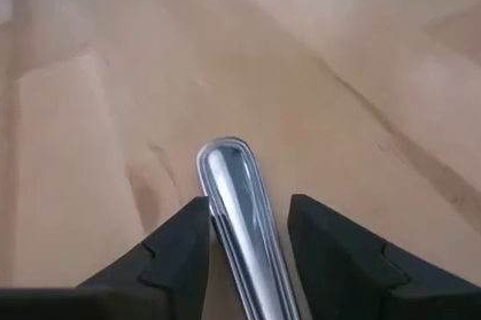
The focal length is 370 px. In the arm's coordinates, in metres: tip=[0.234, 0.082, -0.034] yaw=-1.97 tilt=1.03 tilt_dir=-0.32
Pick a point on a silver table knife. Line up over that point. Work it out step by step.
Silver table knife: pixel (230, 174)
Spot straight below the gripper: (257, 211)
Gap right in the image ≈ -0.007 m
Gap up in the image ≈ 0.008 m
Image right, in the arm's axes = (cos(yaw), sin(yaw)) = (cos(-1.97), sin(-1.97)) = (-0.389, -0.921)
Image up, in the arm's axes = (-sin(yaw), cos(yaw)) = (0.921, -0.389)
Move = gap right × image right + gap up × image up = -0.007 × (-0.389, -0.921) + 0.008 × (0.921, -0.389) = (0.010, 0.003) m
New position = tip + move = (0.234, 0.082) + (0.010, 0.003) = (0.244, 0.085) m
Length of the move = √(0.010² + 0.003²) = 0.010 m
Lined up before moving (within 0.02 m)? 0.010 < 0.02, so yes
